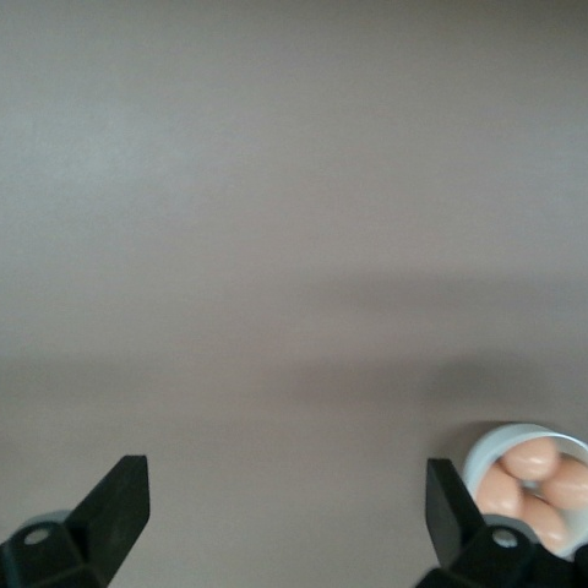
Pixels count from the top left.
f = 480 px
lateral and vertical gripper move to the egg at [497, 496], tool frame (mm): right by 158 / down by 133
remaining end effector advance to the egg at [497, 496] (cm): 21.2
